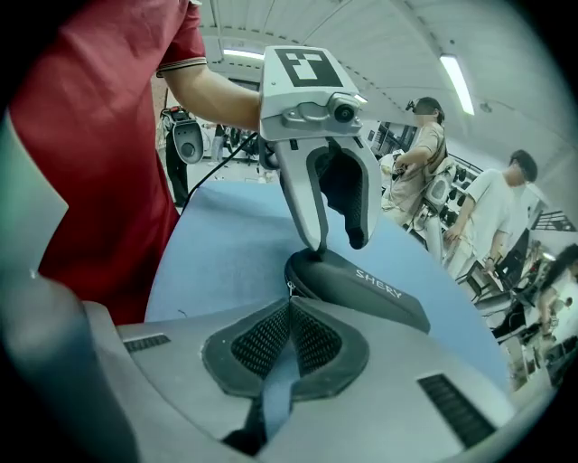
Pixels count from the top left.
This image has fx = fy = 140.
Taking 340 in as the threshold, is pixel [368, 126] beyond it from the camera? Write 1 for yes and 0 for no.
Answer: 0
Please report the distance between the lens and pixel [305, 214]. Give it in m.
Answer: Maybe 0.104 m.
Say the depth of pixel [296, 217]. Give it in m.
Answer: 0.108 m.
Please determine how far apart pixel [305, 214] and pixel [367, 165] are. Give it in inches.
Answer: They're about 3.1 in apart.
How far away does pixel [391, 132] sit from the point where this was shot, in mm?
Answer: Pixel [391, 132] sits about 4810 mm away.
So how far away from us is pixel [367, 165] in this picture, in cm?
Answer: Looks like 11.4 cm.
